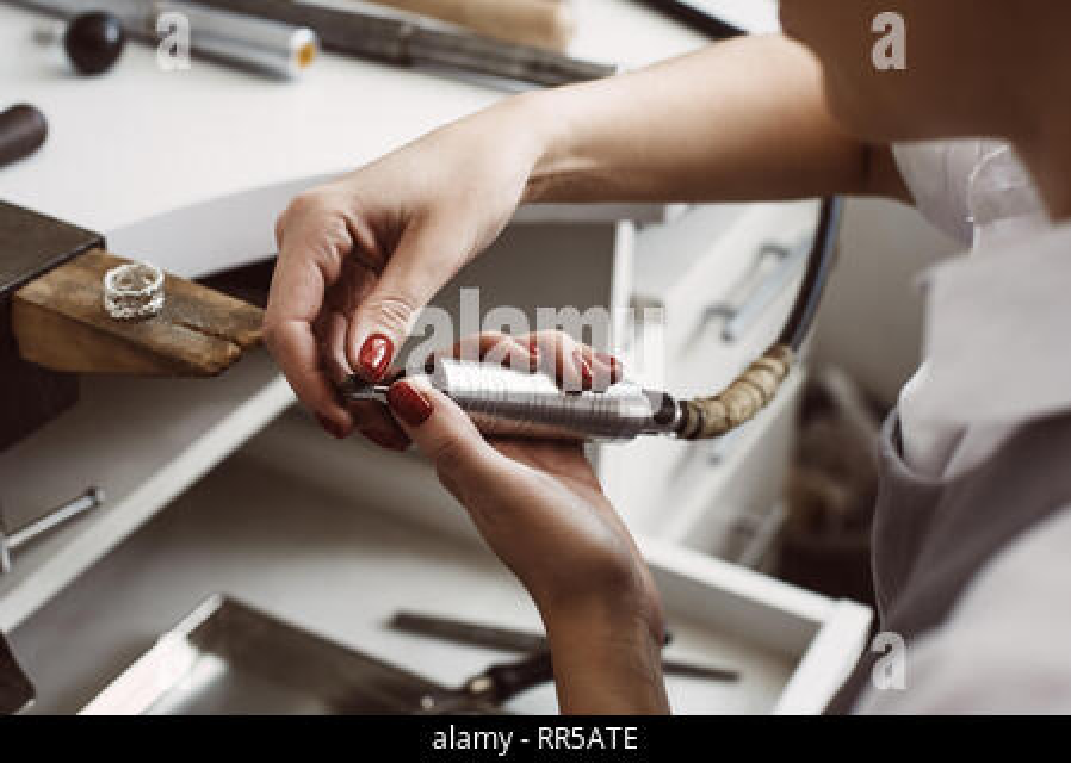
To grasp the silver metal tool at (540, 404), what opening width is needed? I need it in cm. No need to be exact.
3 centimetres
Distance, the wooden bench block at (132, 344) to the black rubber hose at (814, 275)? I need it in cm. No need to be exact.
38 centimetres
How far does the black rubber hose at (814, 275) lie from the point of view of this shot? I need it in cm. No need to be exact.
103 centimetres
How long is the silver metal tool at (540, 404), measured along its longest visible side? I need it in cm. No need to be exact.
14 centimetres
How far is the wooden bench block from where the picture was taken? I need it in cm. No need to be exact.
82 centimetres
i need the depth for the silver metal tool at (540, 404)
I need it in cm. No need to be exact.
84 centimetres
